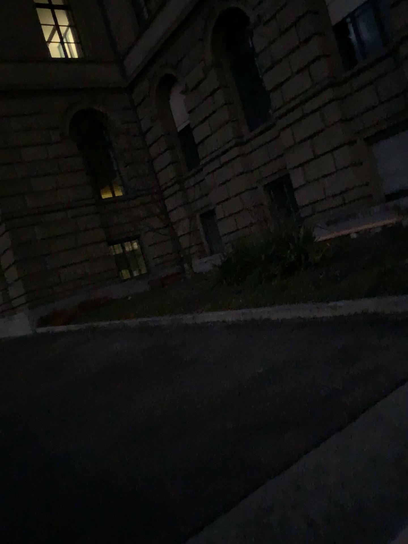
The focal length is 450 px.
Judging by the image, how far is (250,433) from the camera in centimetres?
222

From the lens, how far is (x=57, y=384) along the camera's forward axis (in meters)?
4.79

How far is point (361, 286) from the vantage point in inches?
174

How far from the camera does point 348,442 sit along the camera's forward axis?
186 centimetres

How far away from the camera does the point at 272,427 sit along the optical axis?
7.29 feet

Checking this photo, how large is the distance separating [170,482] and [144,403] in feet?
4.38

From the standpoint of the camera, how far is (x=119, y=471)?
7.31ft

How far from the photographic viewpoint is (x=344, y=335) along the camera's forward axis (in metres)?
3.51

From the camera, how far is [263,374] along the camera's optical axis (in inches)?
124

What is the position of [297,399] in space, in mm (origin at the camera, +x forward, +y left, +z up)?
(2486, -522, -736)

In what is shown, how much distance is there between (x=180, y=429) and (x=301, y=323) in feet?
7.23

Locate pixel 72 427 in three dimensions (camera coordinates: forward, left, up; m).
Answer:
(3.20, 0.93, -1.14)

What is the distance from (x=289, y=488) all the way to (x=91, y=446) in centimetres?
146

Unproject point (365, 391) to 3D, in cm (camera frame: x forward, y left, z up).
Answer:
(231, -84, -64)

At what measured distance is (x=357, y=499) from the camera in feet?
4.85
